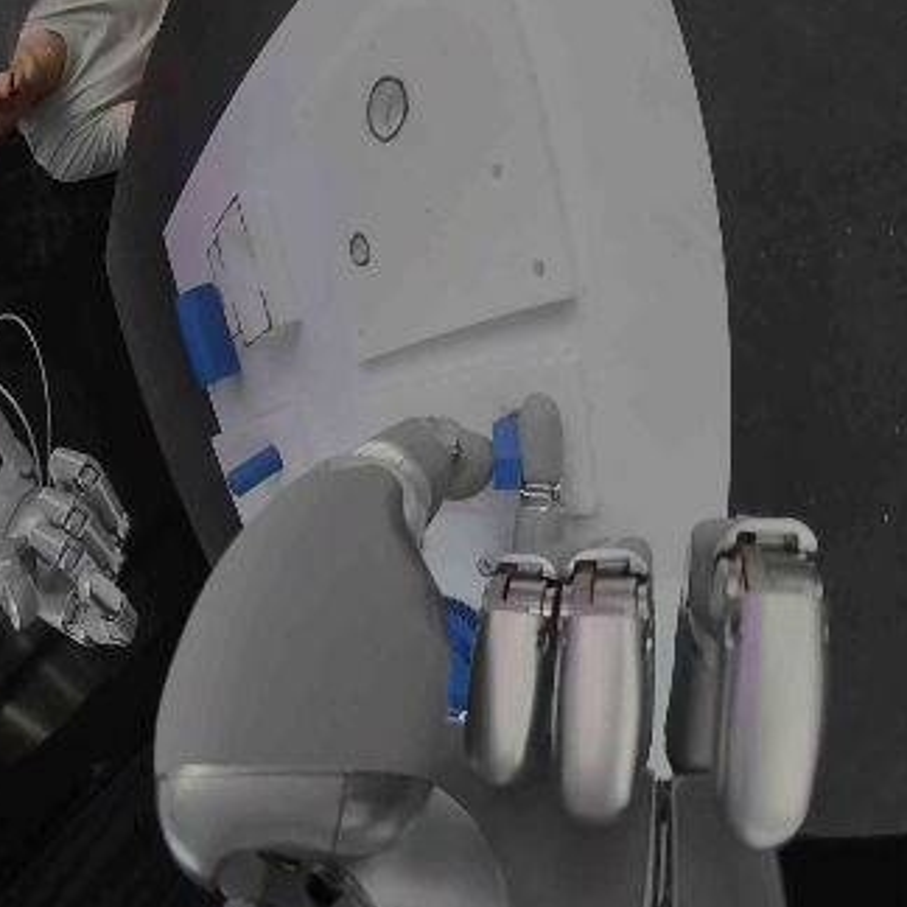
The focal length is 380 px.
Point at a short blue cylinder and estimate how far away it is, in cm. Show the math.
Position in the image: (202, 323)
Endpoints: (192, 290), (219, 378)
Span in pixels = √((219 - 192)² + (378 - 290)²) = 92 px
Actual span ≈ 5.5 cm
Depth = focal length × actual span / span in pixels = 380 × 5.5 / 92 = 22.7 cm
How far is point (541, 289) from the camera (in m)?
0.117
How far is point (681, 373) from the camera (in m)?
0.108
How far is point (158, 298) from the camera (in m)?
0.305
